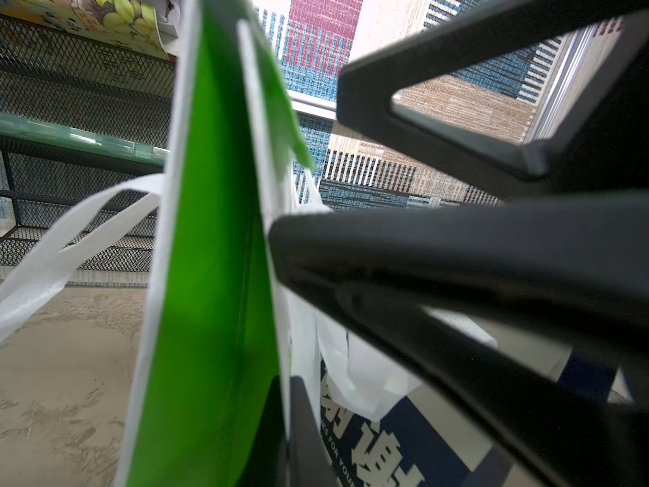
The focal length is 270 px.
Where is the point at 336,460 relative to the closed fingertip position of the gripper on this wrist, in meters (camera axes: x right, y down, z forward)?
(0.022, 0.138, 0.161)

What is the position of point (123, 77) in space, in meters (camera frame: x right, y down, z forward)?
(-0.253, -0.195, 0.308)

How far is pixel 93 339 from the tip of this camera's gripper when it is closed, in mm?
445

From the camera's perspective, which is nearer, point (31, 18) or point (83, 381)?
point (31, 18)

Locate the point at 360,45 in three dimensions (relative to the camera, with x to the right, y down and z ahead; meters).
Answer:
(0.066, -0.355, 0.524)

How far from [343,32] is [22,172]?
1.965 ft

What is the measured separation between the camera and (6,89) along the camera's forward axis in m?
0.339

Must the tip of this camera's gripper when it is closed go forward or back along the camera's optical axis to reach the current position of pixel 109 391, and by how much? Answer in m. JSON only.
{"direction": "forward", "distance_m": 0.220}

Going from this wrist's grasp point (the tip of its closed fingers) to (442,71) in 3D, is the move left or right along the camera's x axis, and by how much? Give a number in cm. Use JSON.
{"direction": "right", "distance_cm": 4.0}

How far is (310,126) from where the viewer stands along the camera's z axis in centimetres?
55.1

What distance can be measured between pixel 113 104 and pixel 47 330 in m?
0.344

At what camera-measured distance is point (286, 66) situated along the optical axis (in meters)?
0.490

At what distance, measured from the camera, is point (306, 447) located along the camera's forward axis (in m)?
0.066

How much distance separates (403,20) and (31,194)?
0.732 meters

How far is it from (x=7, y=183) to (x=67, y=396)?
1.170ft

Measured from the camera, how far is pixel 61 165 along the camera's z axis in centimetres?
40.5

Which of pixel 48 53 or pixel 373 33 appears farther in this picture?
pixel 373 33

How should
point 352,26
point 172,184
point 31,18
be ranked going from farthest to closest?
point 352,26 → point 31,18 → point 172,184

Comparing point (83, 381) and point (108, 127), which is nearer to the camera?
point (83, 381)

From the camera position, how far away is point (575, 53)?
72.1cm

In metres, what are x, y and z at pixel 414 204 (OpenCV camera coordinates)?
(0.224, -0.095, 0.732)

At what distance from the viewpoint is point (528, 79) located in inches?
27.58

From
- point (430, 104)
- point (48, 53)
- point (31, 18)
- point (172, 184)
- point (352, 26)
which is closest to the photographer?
point (172, 184)

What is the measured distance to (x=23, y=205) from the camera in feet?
1.318

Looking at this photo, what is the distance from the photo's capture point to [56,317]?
1.268 feet

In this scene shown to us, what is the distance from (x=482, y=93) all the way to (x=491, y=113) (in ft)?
0.188

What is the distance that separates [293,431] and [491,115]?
82.0 cm
